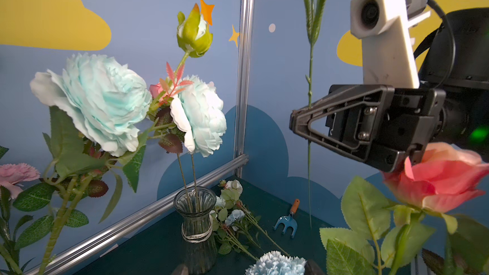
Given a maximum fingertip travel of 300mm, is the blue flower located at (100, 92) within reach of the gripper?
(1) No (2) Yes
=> (2)
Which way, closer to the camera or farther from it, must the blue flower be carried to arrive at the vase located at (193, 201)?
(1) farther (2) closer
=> (1)
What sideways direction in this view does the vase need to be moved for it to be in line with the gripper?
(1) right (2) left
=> (1)
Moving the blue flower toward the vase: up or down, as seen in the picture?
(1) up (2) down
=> (2)
